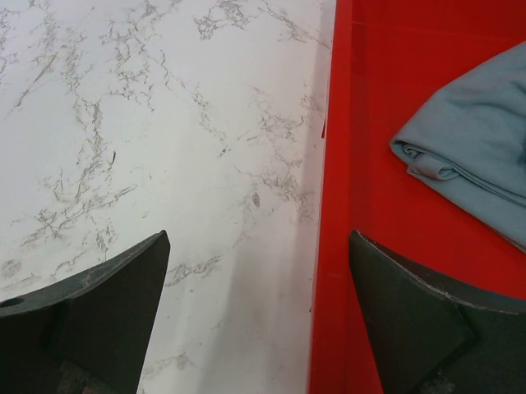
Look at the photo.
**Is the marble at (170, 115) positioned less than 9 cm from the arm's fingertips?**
No

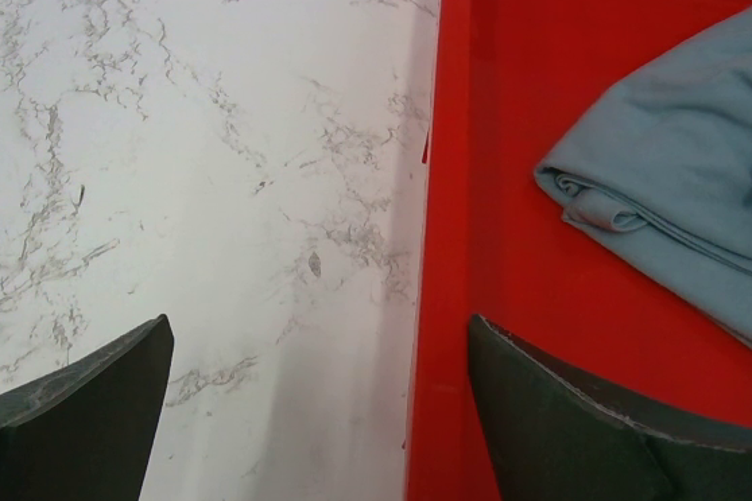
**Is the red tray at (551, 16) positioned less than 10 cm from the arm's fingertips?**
No

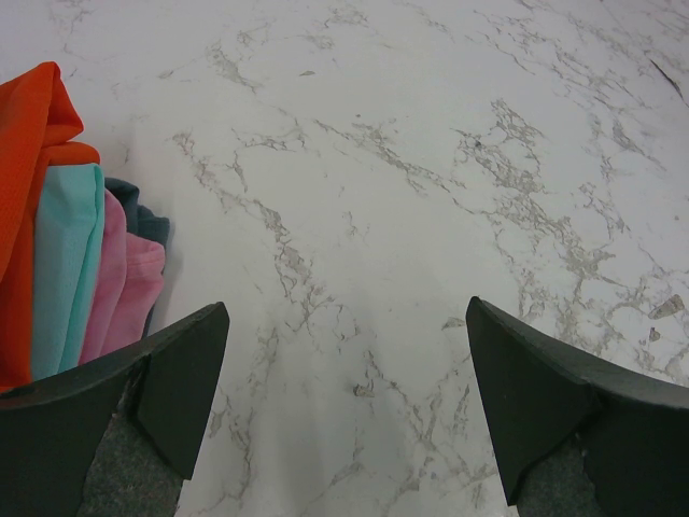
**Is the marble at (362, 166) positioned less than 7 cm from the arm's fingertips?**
No

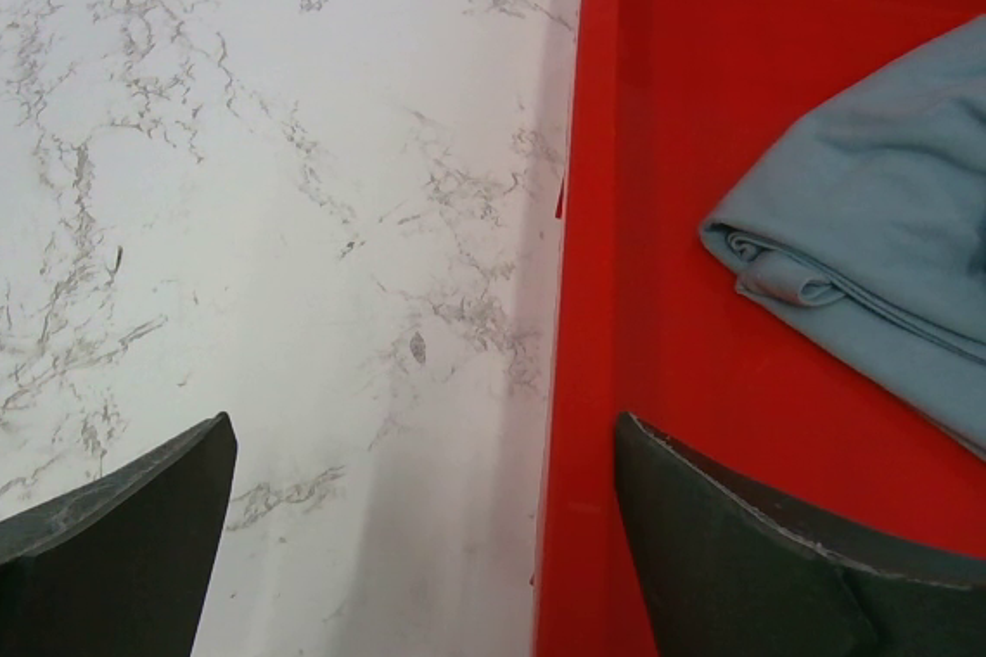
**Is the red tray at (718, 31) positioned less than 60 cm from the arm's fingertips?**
Yes

